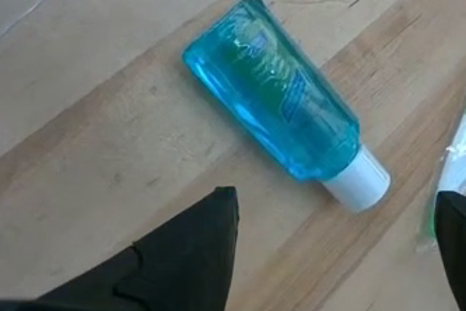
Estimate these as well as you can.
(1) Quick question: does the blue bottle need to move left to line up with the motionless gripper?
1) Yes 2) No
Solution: 2
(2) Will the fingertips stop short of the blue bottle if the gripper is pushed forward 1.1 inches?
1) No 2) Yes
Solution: 2
